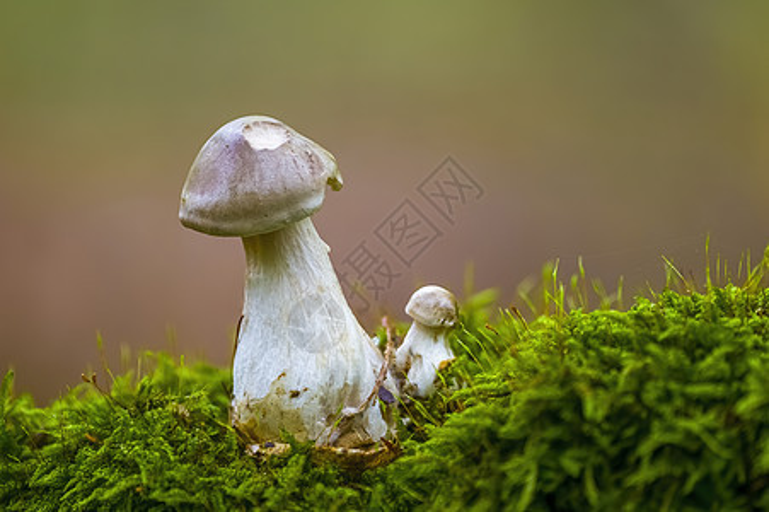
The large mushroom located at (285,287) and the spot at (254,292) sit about 0.008 m from each other.
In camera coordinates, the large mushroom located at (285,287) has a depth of 0.221 m.
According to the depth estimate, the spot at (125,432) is 0.215 m from the camera.
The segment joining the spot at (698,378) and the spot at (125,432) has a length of 0.131 m.
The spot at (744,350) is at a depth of 0.166 m.
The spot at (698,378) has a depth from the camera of 0.162 m.
